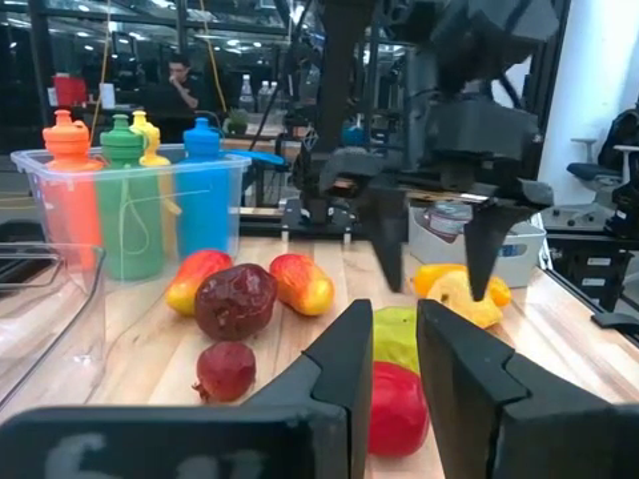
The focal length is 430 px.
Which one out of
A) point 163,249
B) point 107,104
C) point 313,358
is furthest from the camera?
point 107,104

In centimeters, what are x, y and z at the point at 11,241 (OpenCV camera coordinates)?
(-44.3, 0.3, 66.2)

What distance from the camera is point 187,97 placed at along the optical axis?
4.025 m

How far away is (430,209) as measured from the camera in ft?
2.415

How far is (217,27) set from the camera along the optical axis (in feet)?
13.649

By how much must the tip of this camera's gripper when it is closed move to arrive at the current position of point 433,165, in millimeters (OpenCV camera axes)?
(65, -75, 207)

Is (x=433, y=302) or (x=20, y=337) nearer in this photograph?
(x=433, y=302)

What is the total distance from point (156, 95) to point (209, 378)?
4.157 metres

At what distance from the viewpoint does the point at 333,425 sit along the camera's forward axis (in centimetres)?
4.1

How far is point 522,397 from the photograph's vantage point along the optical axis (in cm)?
5.8

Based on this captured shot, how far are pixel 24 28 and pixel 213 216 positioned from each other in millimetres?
4940

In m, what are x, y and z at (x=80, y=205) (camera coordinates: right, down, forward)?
(-0.280, -0.040, 0.535)

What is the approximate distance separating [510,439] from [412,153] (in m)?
0.286

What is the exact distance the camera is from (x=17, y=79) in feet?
14.706

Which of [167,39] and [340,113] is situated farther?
[167,39]

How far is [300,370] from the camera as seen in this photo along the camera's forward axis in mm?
69

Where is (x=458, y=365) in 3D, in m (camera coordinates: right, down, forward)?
(0.024, 0.022, 0.073)

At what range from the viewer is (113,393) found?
0.379m

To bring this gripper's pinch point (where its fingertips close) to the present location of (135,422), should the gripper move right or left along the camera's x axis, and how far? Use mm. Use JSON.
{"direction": "left", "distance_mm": 35}

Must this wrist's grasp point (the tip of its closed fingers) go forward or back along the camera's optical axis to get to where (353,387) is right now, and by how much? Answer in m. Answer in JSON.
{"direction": "back", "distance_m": 0.045}

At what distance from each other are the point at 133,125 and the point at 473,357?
61.4cm

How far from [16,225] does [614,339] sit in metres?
0.822

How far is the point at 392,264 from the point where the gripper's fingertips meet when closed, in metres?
0.211

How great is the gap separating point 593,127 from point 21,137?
554.9 cm

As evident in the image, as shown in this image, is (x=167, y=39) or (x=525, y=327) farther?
(x=167, y=39)

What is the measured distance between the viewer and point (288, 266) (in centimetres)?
53.1

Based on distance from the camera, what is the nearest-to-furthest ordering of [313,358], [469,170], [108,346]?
[313,358] < [469,170] < [108,346]
